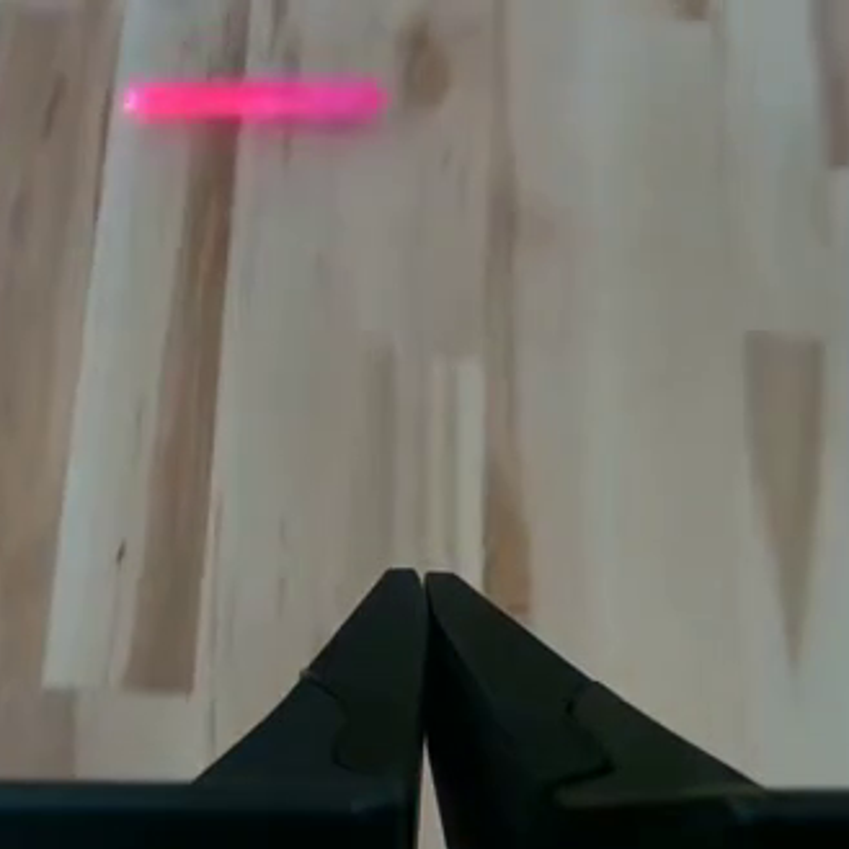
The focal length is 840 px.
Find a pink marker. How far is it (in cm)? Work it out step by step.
Pixel: (341, 101)
Opposite edges: (125, 100), (385, 100)
Size in pixels = 385 − 125 = 260 px
True size ≈ 9.1 cm
Distance = focal length × true size ÷ size in pixels = 840 × 9.1 ÷ 260 = 29.4 cm
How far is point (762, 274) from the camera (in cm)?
30.1
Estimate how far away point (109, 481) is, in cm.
25.9
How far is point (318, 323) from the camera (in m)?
0.277
